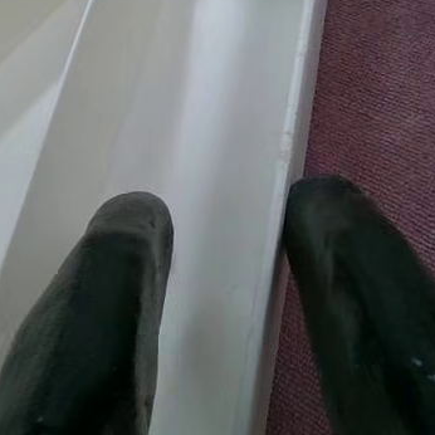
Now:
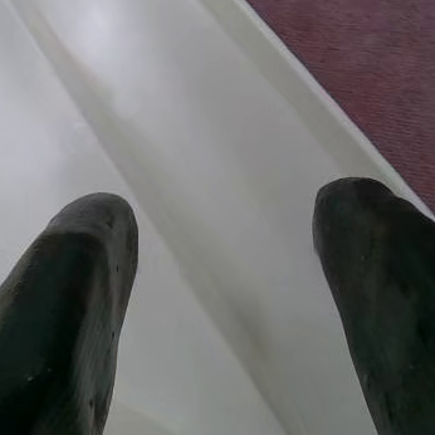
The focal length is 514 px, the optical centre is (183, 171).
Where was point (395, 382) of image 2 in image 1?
on the gripper
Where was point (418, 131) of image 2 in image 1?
[434, 243]
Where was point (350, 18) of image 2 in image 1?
[398, 88]
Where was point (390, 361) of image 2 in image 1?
on the gripper
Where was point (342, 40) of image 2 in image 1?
[381, 110]
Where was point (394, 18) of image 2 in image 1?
out of view
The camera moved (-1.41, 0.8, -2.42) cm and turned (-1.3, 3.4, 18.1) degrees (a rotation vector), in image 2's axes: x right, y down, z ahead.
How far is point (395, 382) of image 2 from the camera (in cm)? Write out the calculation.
Match in image 1: it moves with the camera, so can't triangulate
Estimated depth ≈ 6.9 cm
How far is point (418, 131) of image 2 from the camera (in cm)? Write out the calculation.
Match in image 1: (434, 243)
Lens distortion: small
Without the rotation = (434, 243) rotated by (1.3, -3.4, -18.1) degrees = (405, 155)
Disparity in y = 155 - 131 = 24 px
Pixels from centre = 155 - 171 = -16 px
Depth = (focal length * move down - pixels from centre * move ahead) / disparity = (514 * 0.8 - (-16) * (-2.42)) / 24 = (411.2 - 38.72) / 24 = 372.48 / 24 = 15.5 cm
